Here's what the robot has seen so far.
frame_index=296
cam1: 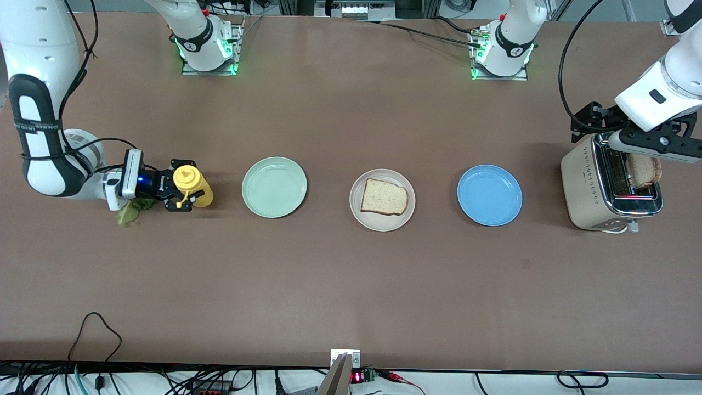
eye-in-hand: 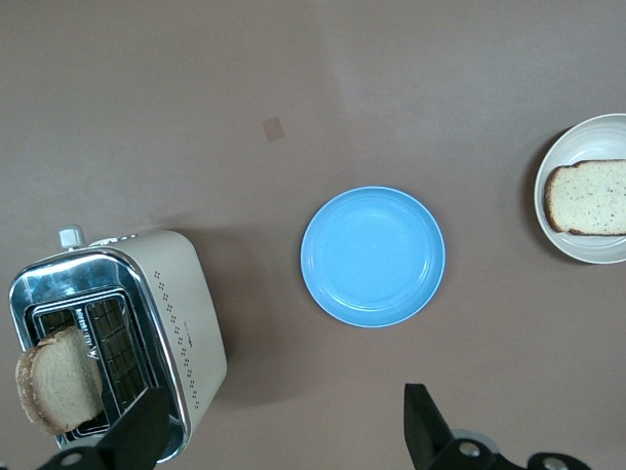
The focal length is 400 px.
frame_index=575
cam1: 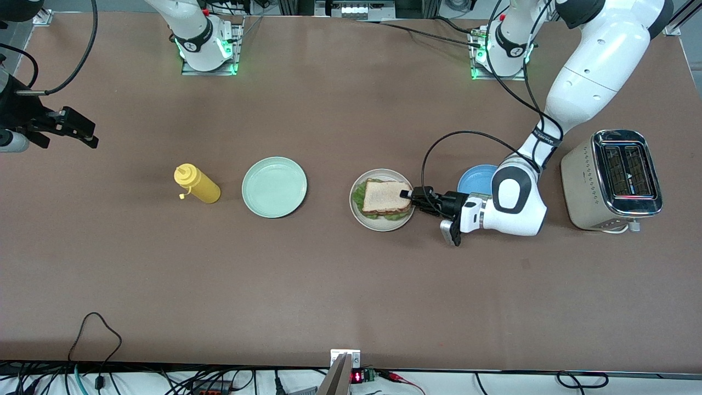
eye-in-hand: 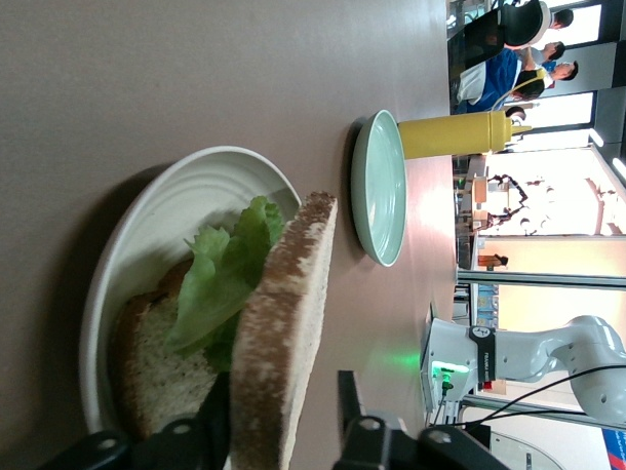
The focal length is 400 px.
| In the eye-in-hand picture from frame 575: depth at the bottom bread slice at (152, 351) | 178 millimeters |
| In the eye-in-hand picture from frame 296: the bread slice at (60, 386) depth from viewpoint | 393 millimeters |
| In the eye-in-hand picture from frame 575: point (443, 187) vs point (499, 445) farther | point (499, 445) |
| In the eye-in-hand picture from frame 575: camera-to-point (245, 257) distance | 211 millimeters |
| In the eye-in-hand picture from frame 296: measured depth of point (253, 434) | 613 millimeters |
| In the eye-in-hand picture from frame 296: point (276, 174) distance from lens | 562 millimeters |
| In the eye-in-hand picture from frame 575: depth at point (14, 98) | 145 millimeters |
